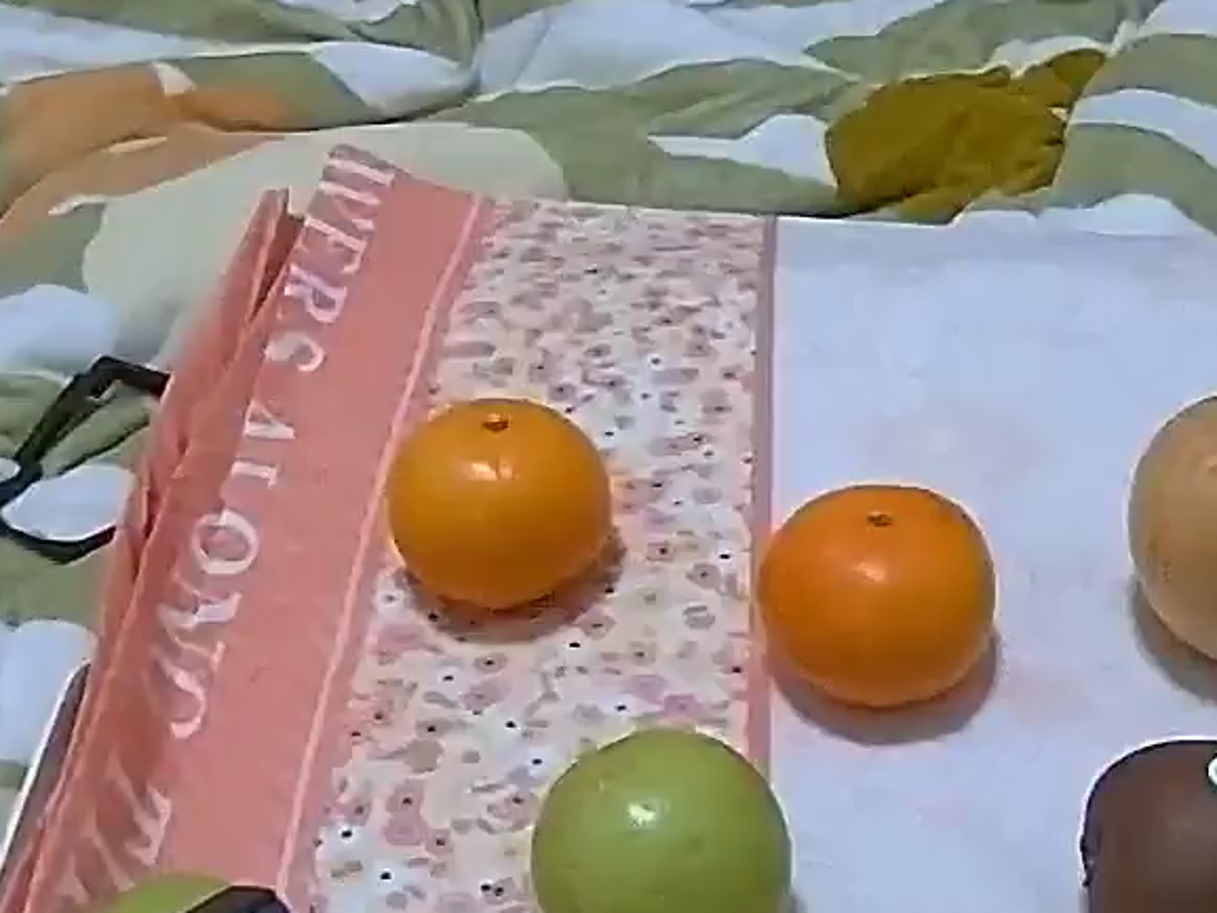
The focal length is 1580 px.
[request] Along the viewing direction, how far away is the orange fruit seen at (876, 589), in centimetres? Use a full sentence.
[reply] The camera is separated from the orange fruit seen at (876, 589) by 36.9 centimetres.
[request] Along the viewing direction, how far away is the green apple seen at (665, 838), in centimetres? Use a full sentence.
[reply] The camera is separated from the green apple seen at (665, 838) by 30.8 centimetres.
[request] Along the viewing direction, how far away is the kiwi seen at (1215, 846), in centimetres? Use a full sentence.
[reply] The camera is separated from the kiwi seen at (1215, 846) by 31.1 centimetres.
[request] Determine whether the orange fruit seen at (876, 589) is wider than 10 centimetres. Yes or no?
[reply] No
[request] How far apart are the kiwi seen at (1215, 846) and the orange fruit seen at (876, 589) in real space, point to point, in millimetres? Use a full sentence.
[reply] The 3D distance between the kiwi seen at (1215, 846) and the orange fruit seen at (876, 589) comes to 102 millimetres.
